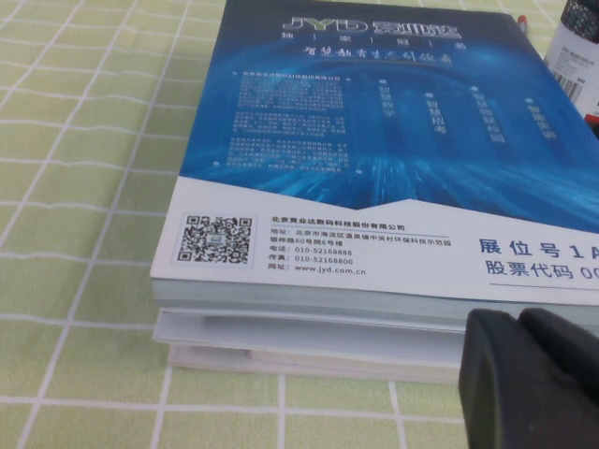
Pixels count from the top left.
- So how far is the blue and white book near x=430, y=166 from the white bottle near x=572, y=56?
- I get 18.3 centimeters.
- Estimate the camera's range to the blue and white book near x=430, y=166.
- About 27.2 centimeters from the camera.
